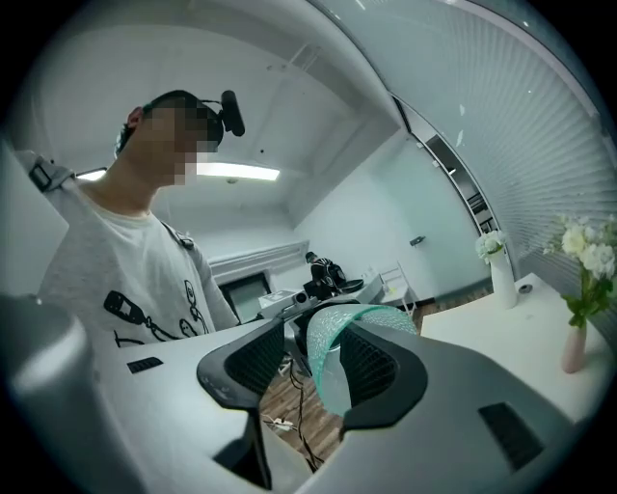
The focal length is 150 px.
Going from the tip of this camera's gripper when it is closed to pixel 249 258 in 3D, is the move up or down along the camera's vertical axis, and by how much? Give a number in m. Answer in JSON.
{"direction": "down", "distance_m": 0.135}

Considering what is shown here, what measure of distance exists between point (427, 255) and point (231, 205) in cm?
362.4

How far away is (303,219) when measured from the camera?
10.609ft

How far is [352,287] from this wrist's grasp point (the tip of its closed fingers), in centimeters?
196.1

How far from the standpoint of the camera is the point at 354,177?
219.7cm

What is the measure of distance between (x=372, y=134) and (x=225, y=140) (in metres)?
2.203

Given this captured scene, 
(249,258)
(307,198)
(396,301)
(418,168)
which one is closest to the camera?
(418,168)

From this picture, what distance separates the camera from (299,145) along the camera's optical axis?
7.481ft

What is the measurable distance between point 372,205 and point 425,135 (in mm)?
1299

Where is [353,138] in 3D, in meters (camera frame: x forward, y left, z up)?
(2.037, -0.740, 1.833)

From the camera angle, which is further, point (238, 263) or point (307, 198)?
point (307, 198)

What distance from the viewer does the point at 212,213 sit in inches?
99.67

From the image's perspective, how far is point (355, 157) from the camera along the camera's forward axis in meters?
2.107

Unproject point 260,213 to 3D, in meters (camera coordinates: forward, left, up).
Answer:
(3.184, 1.114, 0.777)

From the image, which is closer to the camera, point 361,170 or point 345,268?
point 361,170

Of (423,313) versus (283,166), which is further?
(283,166)

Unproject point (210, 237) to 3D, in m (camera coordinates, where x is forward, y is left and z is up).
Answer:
(2.361, 1.814, 0.178)

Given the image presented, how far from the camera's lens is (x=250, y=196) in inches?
112.30

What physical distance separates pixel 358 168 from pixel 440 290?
2.235 metres

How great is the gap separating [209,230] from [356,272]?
2839mm

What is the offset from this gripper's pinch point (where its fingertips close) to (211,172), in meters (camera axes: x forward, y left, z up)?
(1.325, 1.168, 0.960)

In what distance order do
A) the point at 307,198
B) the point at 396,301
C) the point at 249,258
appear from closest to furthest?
the point at 396,301
the point at 249,258
the point at 307,198

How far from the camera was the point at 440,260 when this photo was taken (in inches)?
61.03

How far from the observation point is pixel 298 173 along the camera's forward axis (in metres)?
2.663

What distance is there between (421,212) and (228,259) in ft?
9.728

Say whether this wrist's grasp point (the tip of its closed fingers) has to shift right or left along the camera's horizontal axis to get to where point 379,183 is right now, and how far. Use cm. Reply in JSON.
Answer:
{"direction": "right", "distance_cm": 105.5}

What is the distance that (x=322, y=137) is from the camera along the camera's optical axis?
2314 millimetres
